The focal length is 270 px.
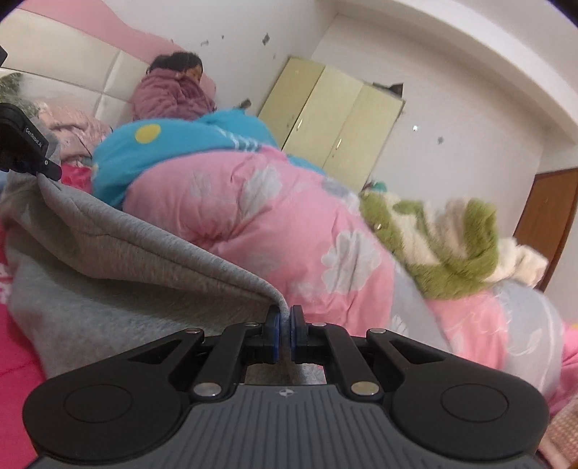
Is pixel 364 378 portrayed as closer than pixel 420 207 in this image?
Yes

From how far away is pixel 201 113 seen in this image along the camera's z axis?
916 millimetres

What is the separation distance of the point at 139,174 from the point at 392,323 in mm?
499

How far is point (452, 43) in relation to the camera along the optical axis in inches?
63.81

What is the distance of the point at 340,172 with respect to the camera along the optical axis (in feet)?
6.708

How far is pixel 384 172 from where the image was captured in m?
2.297

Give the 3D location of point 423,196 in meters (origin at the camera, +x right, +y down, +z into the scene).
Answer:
(1.267, -0.472, 2.254)

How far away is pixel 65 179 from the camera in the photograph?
1.468 ft

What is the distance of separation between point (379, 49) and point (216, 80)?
1.860 metres

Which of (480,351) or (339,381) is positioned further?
(480,351)

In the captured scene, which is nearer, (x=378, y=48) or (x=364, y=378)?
(x=364, y=378)

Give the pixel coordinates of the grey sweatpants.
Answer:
(119, 253)

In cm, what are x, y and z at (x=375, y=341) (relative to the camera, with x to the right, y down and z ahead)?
(2.9, 3.1, 8.2)

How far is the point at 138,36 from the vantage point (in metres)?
0.727

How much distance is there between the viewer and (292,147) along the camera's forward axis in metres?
2.022

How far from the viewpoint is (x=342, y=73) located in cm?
184.2

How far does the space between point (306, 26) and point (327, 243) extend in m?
2.519

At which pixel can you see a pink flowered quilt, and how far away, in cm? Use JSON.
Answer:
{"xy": [282, 224], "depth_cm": 40.9}

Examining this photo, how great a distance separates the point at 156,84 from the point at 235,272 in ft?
3.350
